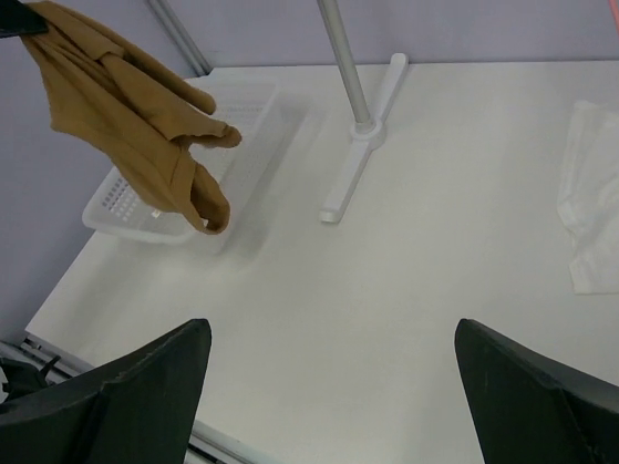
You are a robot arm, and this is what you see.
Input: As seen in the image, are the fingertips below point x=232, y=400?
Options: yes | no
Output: no
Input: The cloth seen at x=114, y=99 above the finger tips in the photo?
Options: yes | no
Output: yes
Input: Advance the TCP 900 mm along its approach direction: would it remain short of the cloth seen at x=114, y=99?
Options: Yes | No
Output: No
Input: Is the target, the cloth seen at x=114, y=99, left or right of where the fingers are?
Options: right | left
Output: left
